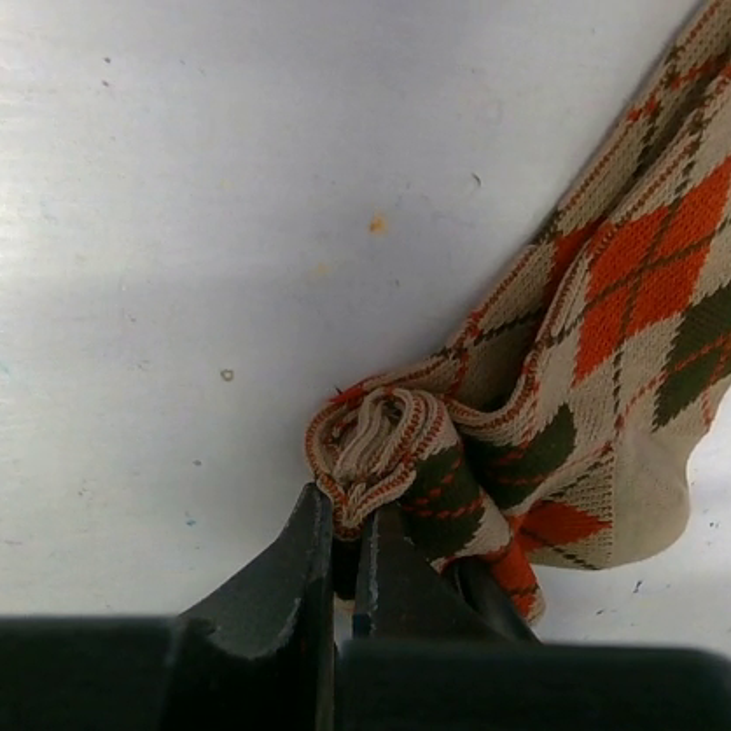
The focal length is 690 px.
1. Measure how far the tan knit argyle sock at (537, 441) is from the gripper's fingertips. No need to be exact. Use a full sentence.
From the fingertips, the distance to the tan knit argyle sock at (537, 441) comes to 4 cm.
